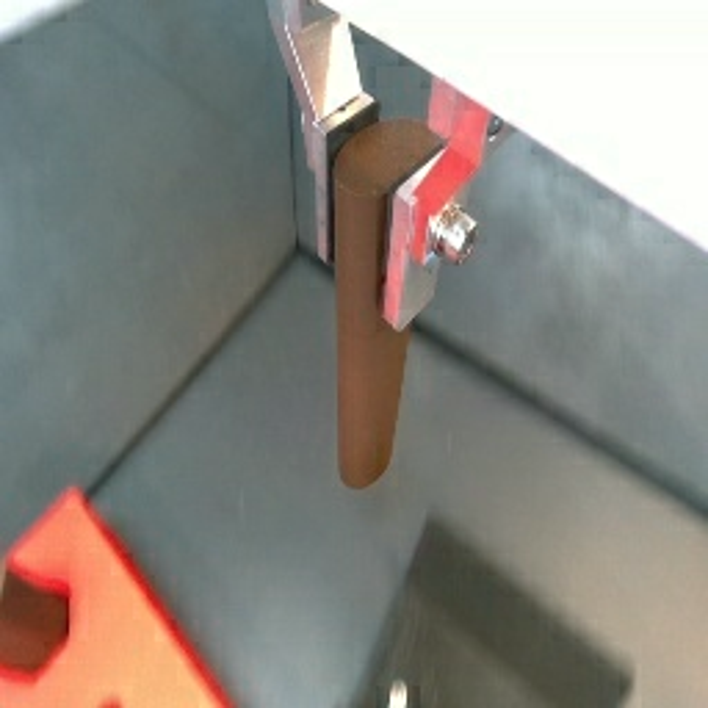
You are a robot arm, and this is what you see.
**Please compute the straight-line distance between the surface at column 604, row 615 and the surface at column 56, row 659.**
31.1 centimetres

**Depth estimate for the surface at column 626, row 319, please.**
30.4 centimetres

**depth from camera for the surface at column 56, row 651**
21.6 centimetres

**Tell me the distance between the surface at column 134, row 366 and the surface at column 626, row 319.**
36.0 centimetres

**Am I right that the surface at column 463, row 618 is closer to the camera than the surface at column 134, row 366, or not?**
yes

